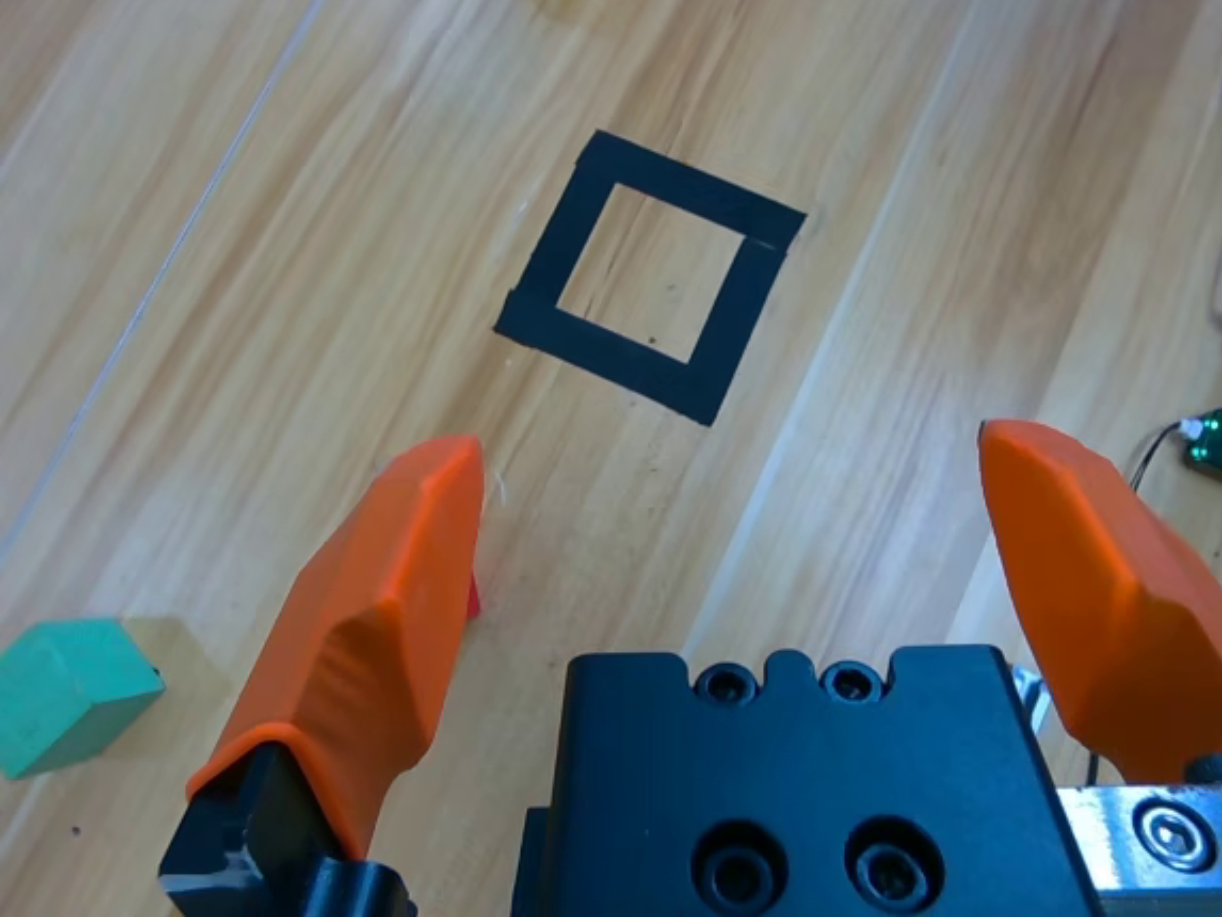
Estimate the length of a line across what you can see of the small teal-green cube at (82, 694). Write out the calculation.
True size ≈ 5.5 cm
Edges: (82, 619), (82, 760)
Apparent size = 760 - 619 = 141 px
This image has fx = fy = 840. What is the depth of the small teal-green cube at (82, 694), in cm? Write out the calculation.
Distance from the camera = focal length × true size / apparent size = 840 × 5.5 / 141 = 32.8 cm
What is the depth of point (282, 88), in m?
0.39
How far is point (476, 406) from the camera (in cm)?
35.7
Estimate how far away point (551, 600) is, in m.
0.34
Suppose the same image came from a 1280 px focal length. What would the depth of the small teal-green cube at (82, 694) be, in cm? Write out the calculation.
Distance from the camera = focal length × true size / apparent size = 1280 × 5.5 / 141 = 49.9 cm
